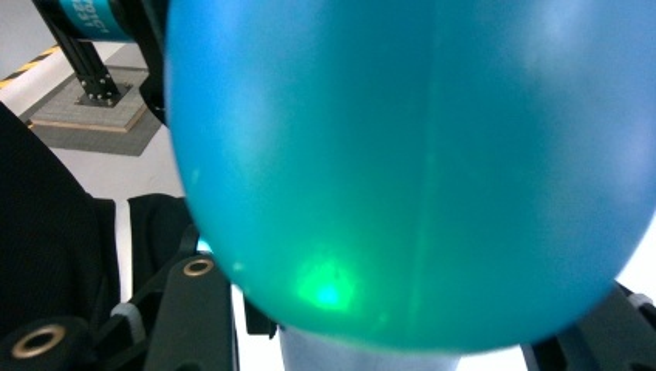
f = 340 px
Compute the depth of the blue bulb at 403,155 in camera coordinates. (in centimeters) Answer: 4.7
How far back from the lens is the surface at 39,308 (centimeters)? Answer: 24.1
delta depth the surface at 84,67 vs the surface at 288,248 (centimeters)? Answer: 167.1
